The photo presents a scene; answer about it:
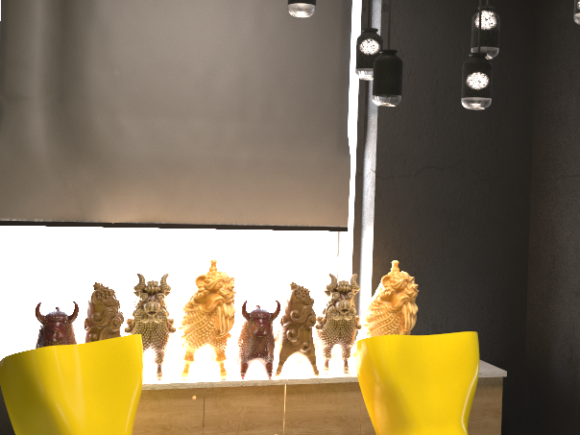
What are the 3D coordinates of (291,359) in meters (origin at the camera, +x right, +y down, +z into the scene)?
(0.01, 0.86, 5.22)

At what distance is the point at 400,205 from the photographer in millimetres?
5345

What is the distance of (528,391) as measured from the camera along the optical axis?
5631mm

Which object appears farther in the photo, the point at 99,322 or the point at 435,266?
the point at 435,266

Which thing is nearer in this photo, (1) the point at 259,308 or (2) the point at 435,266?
(1) the point at 259,308

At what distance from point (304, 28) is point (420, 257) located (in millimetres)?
1625

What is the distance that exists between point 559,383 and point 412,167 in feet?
5.25

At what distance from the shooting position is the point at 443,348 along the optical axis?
4329mm

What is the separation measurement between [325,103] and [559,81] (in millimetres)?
1477

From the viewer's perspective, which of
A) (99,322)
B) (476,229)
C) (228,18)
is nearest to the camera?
(99,322)

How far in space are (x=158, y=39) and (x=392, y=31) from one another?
145cm

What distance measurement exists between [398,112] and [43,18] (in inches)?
87.3

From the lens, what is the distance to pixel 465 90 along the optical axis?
11.4 feet

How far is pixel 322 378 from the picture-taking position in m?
4.79

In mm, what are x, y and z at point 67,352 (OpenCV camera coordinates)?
(-965, 585, 3720)

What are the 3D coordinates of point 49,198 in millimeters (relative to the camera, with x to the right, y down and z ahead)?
(-1397, -113, 4921)

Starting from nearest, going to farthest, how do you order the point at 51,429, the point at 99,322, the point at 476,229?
the point at 51,429, the point at 99,322, the point at 476,229

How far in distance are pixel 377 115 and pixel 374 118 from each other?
0.06m

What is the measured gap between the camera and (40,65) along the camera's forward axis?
4866mm

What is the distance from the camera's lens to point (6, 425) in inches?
194

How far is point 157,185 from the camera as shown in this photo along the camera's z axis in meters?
5.09

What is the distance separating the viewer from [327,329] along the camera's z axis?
4852mm

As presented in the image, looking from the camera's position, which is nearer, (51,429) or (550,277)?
(51,429)
